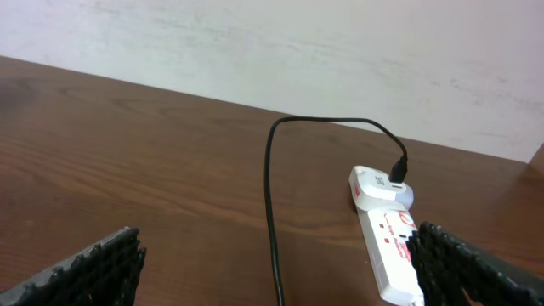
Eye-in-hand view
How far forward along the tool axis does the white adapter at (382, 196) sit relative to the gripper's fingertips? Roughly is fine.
~21 cm

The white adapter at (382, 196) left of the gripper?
no

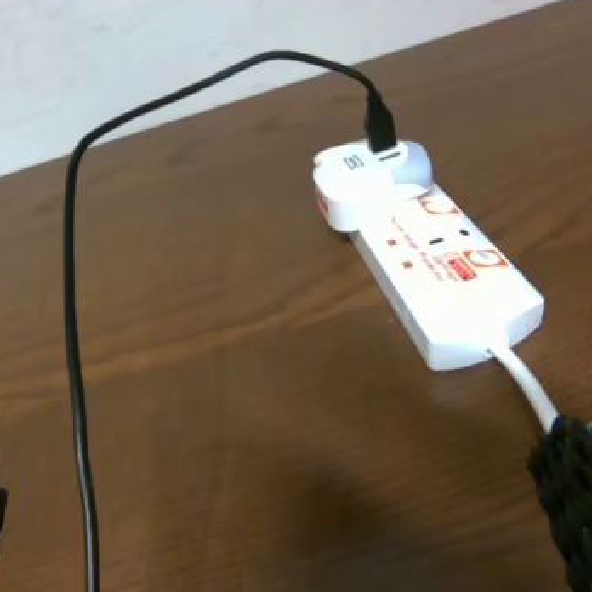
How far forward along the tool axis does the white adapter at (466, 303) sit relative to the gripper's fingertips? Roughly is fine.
~17 cm

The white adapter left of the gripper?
no

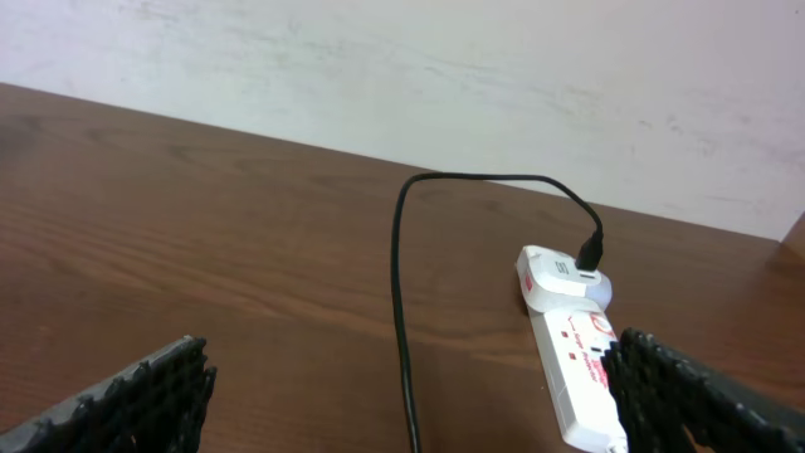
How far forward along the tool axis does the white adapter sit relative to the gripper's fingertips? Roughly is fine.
~21 cm

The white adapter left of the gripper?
no

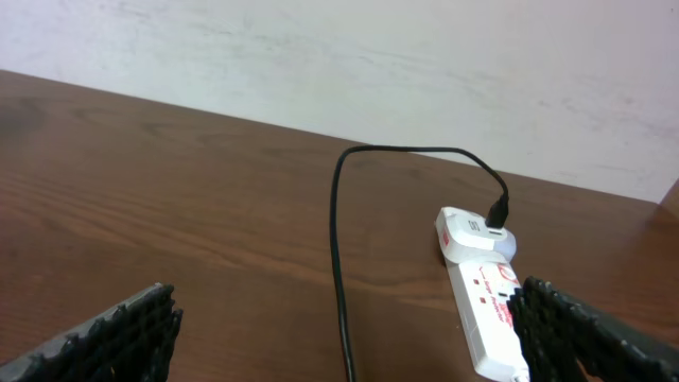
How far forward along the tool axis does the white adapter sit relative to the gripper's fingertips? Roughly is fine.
~21 cm

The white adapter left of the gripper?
no

